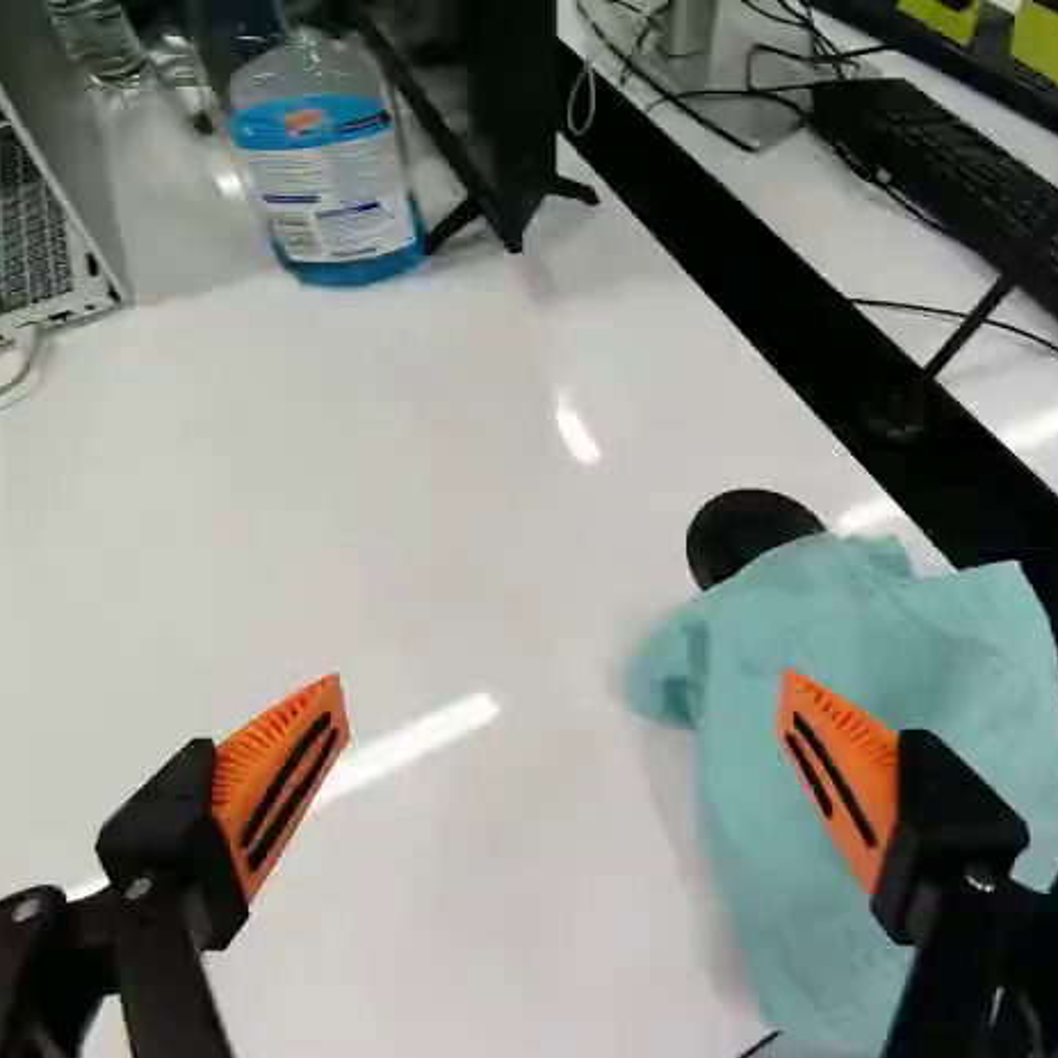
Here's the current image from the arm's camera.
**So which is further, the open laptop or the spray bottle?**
The open laptop.

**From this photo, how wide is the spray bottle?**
95 mm.

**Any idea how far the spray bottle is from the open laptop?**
292 mm.

